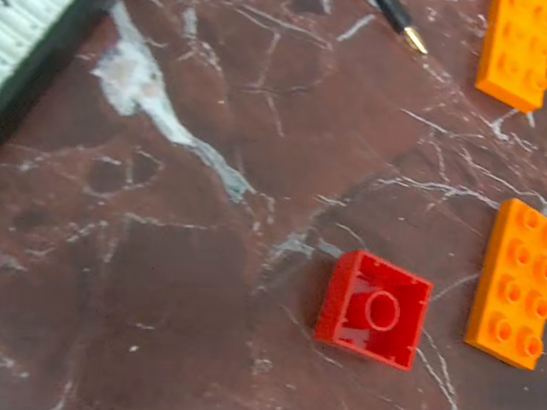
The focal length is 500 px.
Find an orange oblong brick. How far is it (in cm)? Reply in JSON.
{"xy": [527, 239], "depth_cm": 22.2}
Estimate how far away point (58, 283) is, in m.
0.160
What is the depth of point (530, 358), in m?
0.215
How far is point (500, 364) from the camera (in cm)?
22.0
